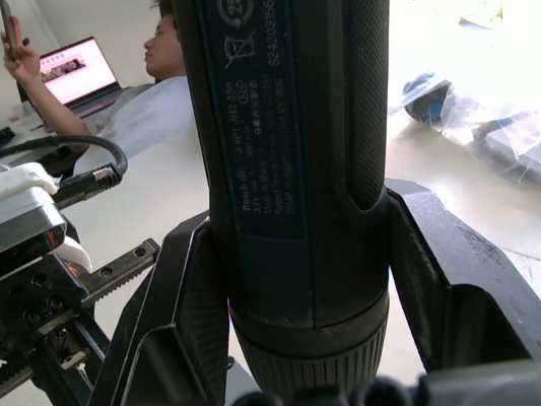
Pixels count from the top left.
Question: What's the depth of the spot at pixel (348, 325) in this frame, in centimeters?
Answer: 8.1

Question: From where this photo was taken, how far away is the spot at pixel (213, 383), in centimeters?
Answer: 7.2

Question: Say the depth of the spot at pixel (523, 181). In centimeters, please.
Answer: 33.0

